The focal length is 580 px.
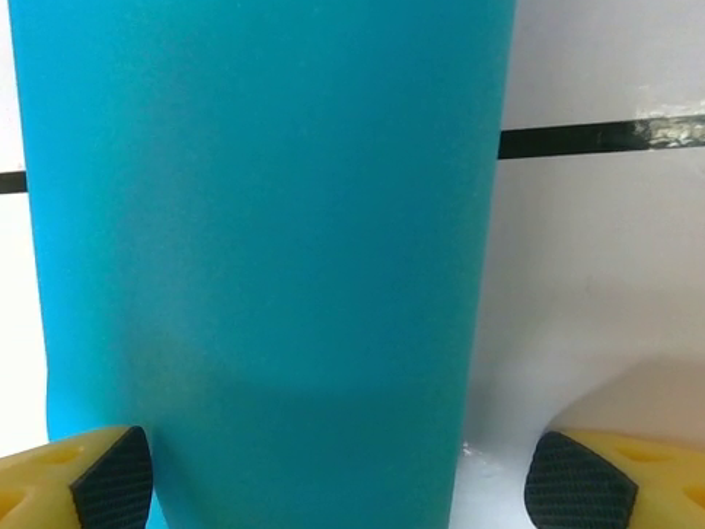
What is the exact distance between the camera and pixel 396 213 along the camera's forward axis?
77 mm

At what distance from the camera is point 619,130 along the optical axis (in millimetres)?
75

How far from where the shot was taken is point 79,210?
93mm

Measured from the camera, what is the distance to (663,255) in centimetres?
7.8

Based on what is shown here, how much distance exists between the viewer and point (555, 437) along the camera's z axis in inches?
3.55

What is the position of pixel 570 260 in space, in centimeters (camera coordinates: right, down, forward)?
(3.0, -0.1, 8.1)

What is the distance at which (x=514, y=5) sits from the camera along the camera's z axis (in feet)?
0.240

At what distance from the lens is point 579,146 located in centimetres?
7.6

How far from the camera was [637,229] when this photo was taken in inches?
3.05

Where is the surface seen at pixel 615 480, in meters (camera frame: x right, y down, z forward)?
(0.033, 0.027, 0.074)

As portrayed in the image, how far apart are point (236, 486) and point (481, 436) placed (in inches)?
1.62

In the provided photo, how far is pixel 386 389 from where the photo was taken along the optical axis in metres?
0.086

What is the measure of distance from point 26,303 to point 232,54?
0.069 m

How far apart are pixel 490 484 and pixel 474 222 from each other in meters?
0.044

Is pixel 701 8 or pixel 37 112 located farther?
pixel 37 112

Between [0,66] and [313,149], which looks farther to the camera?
[0,66]

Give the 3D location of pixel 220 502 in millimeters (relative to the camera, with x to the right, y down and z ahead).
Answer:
(-22, 40, 99)

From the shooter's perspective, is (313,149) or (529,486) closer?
(313,149)

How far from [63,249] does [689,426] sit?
103 millimetres

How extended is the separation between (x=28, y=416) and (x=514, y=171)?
109 millimetres
